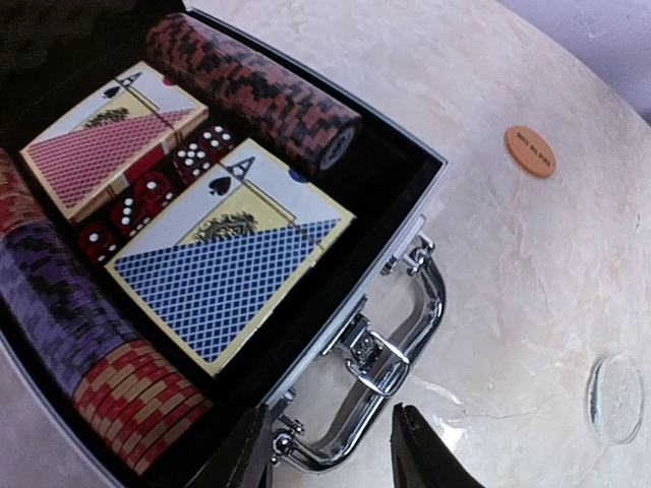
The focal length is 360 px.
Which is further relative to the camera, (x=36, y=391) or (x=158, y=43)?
(x=158, y=43)

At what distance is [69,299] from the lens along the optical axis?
104 mm

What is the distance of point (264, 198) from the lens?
15.3cm

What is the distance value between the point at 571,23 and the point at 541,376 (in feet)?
1.747

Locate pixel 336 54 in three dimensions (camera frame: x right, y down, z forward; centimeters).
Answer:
(0.7, -14.4, 24.7)

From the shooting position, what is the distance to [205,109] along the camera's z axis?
17.1 cm

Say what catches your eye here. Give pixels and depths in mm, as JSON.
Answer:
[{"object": "orange button", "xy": [530, 150], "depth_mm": 238}, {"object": "chrome handle", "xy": [392, 371], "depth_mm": 144}, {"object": "red deck", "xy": [111, 148], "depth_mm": 150}, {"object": "blue deck", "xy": [229, 258], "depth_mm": 139}]

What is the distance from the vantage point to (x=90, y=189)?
0.140 m

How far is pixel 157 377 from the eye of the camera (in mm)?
102

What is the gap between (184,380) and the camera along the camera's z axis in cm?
11.2

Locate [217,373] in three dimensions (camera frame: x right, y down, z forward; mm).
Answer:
(-39, 46, 119)

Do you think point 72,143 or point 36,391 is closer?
point 36,391

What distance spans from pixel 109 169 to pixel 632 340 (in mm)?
345

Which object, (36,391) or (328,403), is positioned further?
(328,403)

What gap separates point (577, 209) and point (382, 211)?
0.586 ft

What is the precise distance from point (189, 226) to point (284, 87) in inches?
3.06

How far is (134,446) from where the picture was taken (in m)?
0.088

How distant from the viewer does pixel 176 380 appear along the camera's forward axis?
10.8 centimetres
